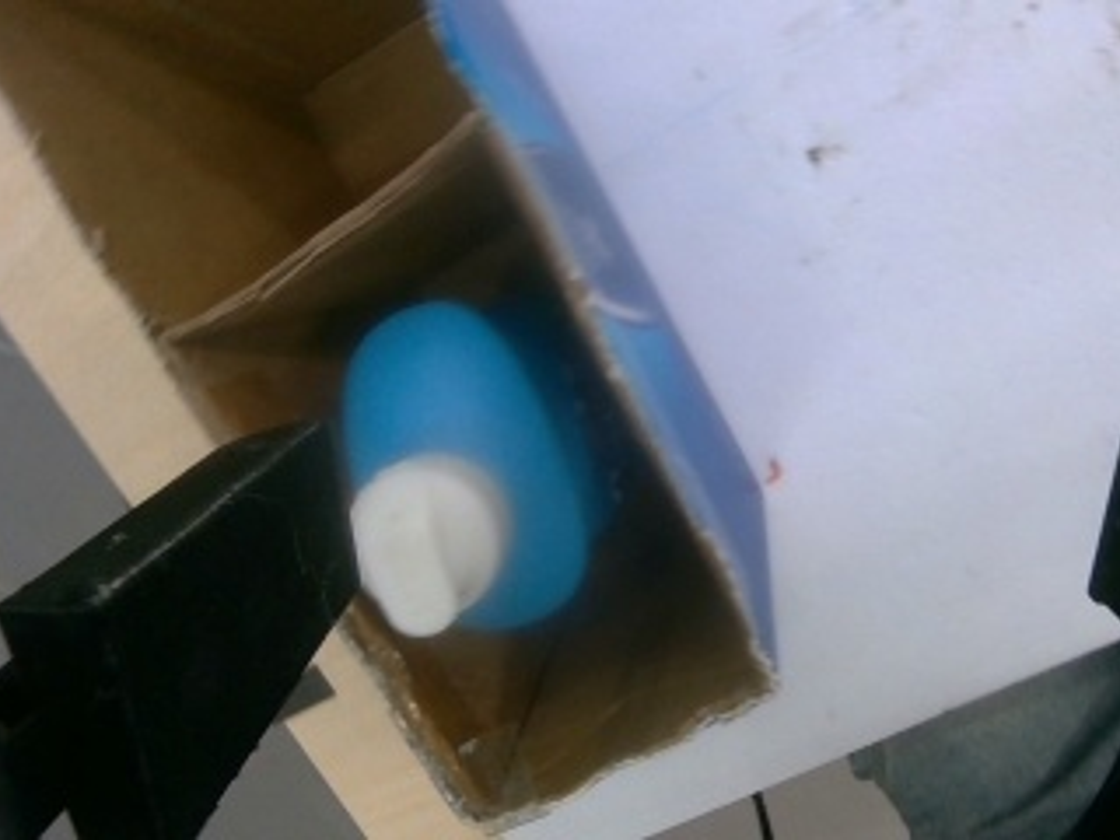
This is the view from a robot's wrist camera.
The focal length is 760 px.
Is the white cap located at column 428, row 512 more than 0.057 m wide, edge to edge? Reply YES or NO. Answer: NO
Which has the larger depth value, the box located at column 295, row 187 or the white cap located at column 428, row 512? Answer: Farther: the box
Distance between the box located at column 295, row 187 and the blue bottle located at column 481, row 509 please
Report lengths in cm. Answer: Close to 19.5 cm.
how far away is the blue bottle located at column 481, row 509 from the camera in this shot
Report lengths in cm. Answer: The blue bottle located at column 481, row 509 sits about 15.5 cm away.
